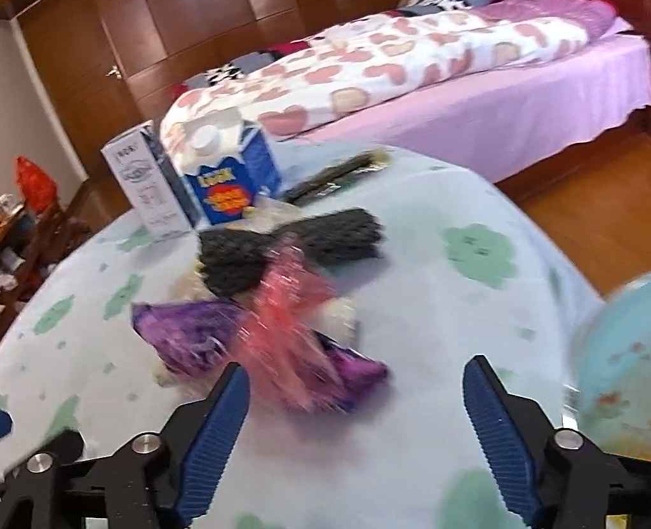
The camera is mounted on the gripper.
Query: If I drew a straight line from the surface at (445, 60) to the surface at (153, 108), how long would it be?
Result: Estimated: 281.2 centimeters.
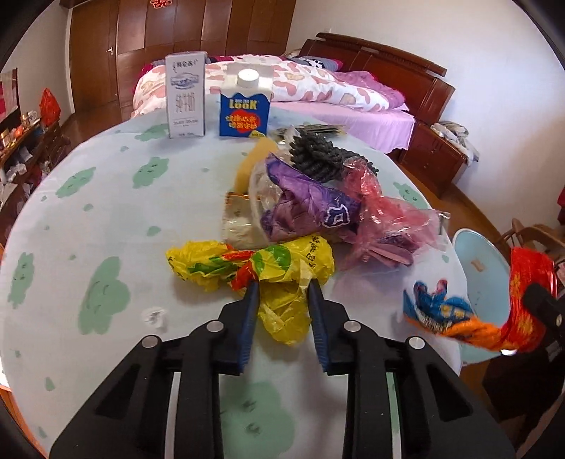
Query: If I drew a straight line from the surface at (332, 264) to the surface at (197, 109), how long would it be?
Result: Estimated: 27.2 centimeters.
